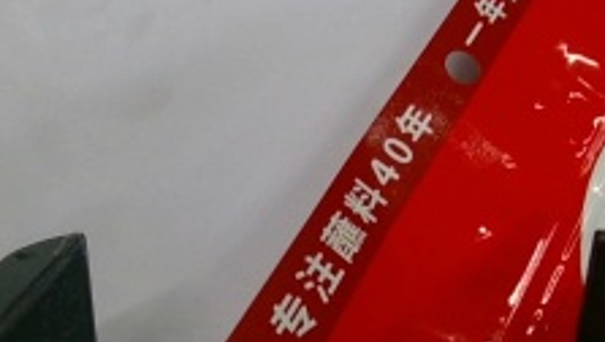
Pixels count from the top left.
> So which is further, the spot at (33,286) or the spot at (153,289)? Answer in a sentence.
It would be the spot at (153,289).
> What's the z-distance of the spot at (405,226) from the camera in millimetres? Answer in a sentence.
That's 108 millimetres.
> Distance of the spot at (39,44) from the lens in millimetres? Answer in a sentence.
That's 145 millimetres.
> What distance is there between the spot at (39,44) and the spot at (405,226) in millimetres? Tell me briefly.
roughly 101 millimetres
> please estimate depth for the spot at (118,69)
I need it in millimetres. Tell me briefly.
Maybe 141 millimetres.
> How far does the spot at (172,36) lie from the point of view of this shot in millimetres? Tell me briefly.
147 millimetres.
